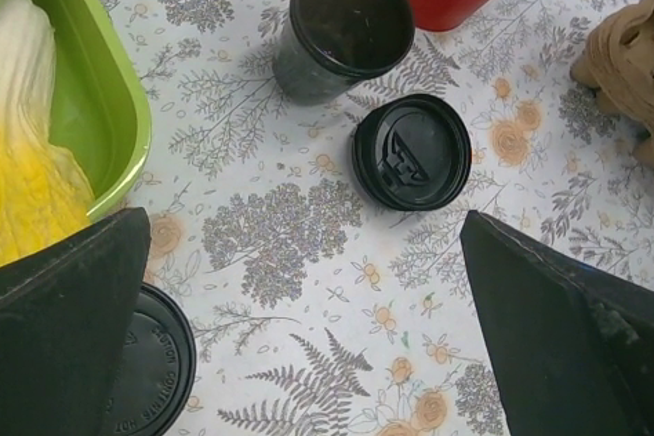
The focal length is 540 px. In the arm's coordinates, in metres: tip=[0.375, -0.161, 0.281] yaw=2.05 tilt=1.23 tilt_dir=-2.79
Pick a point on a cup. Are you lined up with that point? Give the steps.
Cup: pixel (347, 32)
Spot straight below the gripper: (178, 294)
Offset right in the picture ≈ 0.106 m
Offset up in the picture ≈ 0.203 m
Picture right, in the arm's axes = (cos(yaw), sin(yaw)) = (cos(2.05), sin(2.05)) = (-0.461, 0.887)
Picture up, in the arm's axes = (-sin(yaw), cos(yaw)) = (-0.887, -0.461)
Move = offset right × picture right + offset up × picture up = 0.106 × (-0.461, 0.887) + 0.203 × (-0.887, -0.461) = (-0.229, 0.000) m
New position = tip + move = (0.375, -0.161) + (-0.229, 0.000) = (0.146, -0.161) m
Length of the move = √((-0.229)² + 0.000²) = 0.229 m
Lined up (within 0.02 m)? 0.229 ≥ 0.02, so no
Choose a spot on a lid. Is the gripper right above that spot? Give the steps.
Lid: pixel (411, 145)
Spot straight below the gripper: (178, 294)
Offset right in the picture ≈ 0.170 m
Offset up in the picture ≈ 0.120 m
Picture right, in the arm's axes = (cos(yaw), sin(yaw)) = (cos(2.05), sin(2.05)) = (-0.461, 0.887)
Picture up, in the arm's axes = (-sin(yaw), cos(yaw)) = (-0.887, -0.461)
Move = offset right × picture right + offset up × picture up = 0.170 × (-0.461, 0.887) + 0.120 × (-0.887, -0.461) = (-0.185, 0.095) m
New position = tip + move = (0.375, -0.161) + (-0.185, 0.095) = (0.190, -0.066) m
Length of the move = √((-0.185)² + 0.095²) = 0.208 m
Lined up (within 0.02 m)? 0.208 ≥ 0.02, so no
